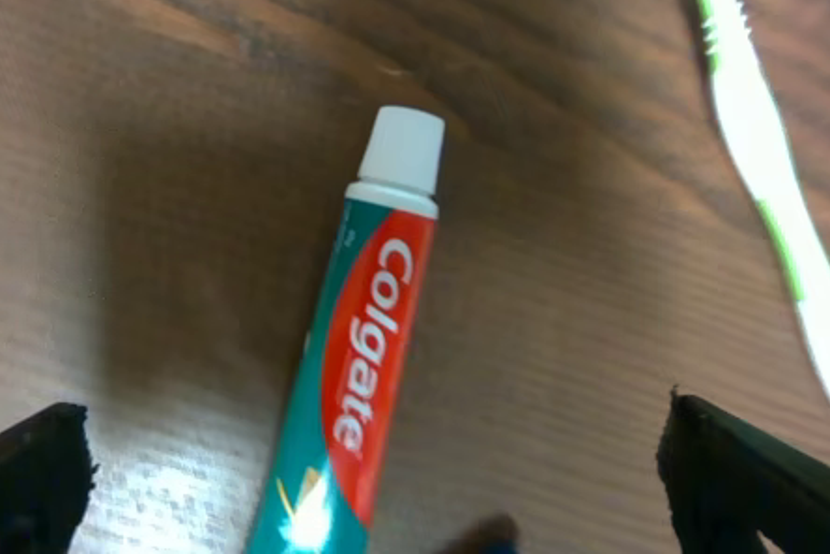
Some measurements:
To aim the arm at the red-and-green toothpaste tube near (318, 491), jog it 0.9 centimetres to the left and 3.9 centimetres down.
